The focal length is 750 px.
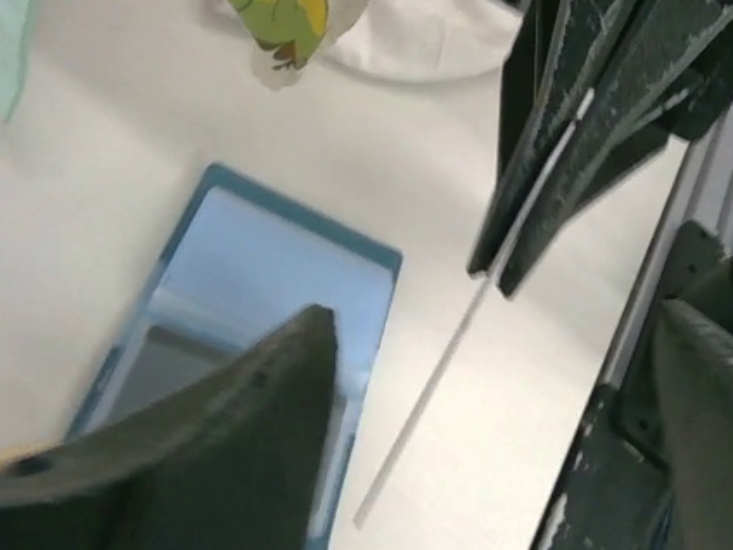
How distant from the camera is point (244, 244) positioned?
1.138 ft

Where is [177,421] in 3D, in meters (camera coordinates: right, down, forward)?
(-0.022, 0.017, 0.094)

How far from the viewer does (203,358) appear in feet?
1.039

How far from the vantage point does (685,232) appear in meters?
0.501

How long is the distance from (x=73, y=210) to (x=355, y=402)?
0.142 metres

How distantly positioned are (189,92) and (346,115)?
0.282 ft

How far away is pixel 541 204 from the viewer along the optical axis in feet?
0.503

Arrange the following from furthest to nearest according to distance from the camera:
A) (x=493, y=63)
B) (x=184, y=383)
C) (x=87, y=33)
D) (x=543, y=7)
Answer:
(x=493, y=63), (x=87, y=33), (x=184, y=383), (x=543, y=7)

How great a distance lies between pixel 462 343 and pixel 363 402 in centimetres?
7.0

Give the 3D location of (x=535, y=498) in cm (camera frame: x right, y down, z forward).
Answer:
(8.1, 10.8, 35.7)

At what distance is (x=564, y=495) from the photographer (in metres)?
0.364

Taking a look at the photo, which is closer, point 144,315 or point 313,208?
point 144,315

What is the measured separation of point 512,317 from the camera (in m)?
0.406

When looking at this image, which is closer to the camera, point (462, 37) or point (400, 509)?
point (400, 509)

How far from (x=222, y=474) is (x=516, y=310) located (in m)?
0.329

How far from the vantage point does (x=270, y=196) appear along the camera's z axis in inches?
14.55

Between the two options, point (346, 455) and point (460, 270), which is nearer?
point (346, 455)

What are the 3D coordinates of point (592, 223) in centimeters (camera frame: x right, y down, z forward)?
(14.8, -3.3, 47.4)

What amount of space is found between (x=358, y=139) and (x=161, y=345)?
16.8 cm

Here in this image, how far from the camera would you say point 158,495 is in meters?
0.081

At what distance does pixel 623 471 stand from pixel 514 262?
0.273m

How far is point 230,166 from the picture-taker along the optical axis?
377mm

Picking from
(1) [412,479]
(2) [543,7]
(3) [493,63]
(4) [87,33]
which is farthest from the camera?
(3) [493,63]
